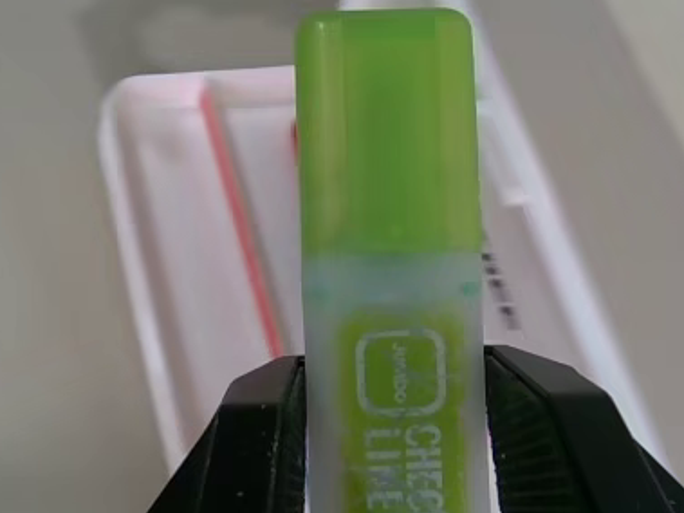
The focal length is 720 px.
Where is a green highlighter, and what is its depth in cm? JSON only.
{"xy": [387, 93], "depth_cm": 9.4}
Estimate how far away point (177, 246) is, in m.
0.220
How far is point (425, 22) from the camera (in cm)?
9.5
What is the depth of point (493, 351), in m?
0.094
